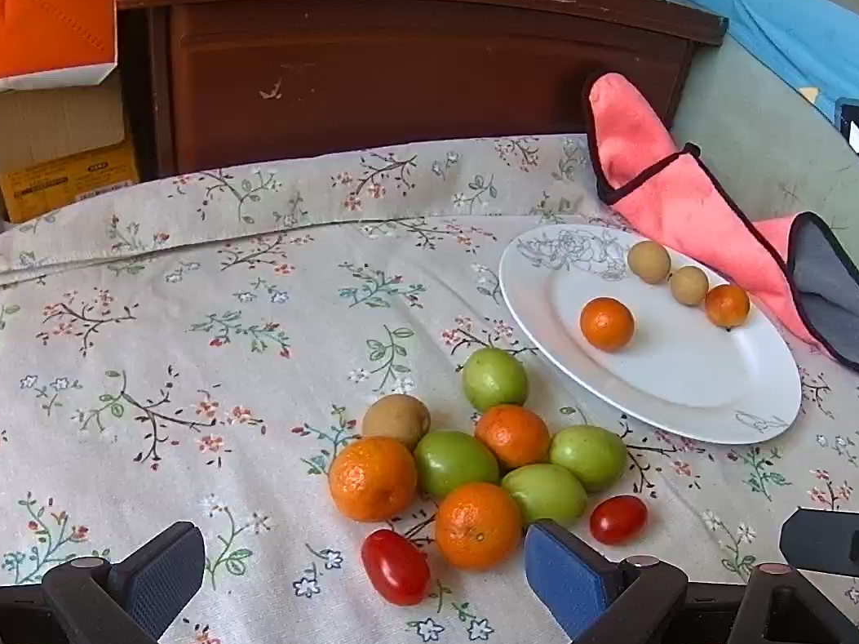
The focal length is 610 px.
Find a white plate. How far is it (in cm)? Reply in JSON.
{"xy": [689, 377], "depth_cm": 31.1}
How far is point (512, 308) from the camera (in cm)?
31.1
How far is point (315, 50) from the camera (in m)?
0.345
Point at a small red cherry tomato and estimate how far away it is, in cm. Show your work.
Position in the image: (395, 566)
Endpoints: (366, 538), (424, 597)
Size in pixels = √((424 − 366)² + (597 − 538)²) = 83 px
True size ≈ 3.0 cm
Distance from the camera = focal length × true size / size in pixels = 610 × 3.0 / 83 = 22.0 cm
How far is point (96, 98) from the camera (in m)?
0.412
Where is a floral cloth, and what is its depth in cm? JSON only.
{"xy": [159, 352], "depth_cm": 29.0}
